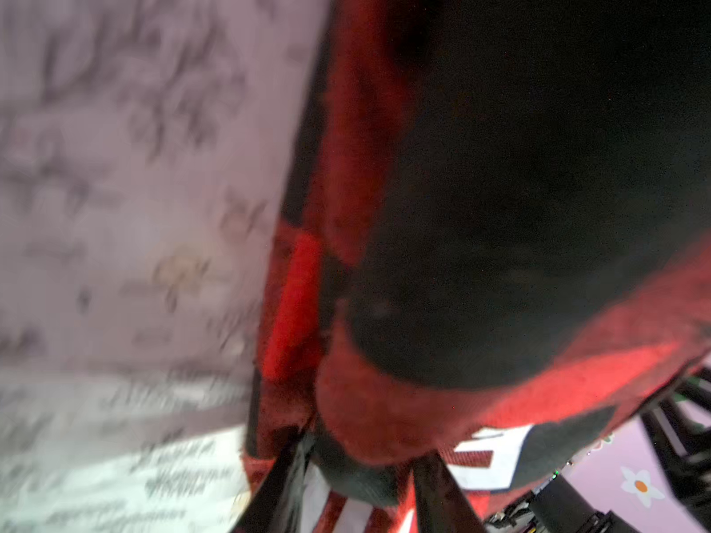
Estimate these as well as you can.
The range from the camera to the surface at (82,220) is 2.1 in.
In this image, the depth of the surface at (68,361) is roughly 2.4 in.
The distance from the camera to the surface at (701,474) comes out to 6.1 in.
Ranking the surface at (243,495) and the surface at (97,269) by depth, the farther comes out as the surface at (243,495).
From the viewpoint of this photo, the surface at (154,187) is 2.2 in away.
The distance between the lens and the surface at (127,83) is 1.9 in.
